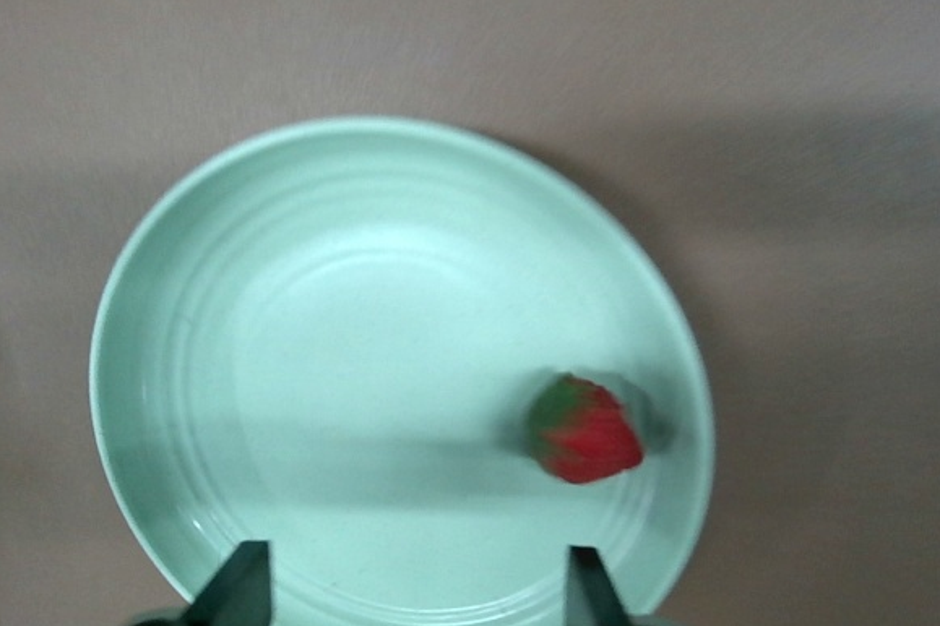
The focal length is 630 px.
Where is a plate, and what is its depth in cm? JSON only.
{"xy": [194, 347], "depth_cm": 21.4}
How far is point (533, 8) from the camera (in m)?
0.174
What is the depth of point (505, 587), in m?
0.224
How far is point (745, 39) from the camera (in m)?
0.168
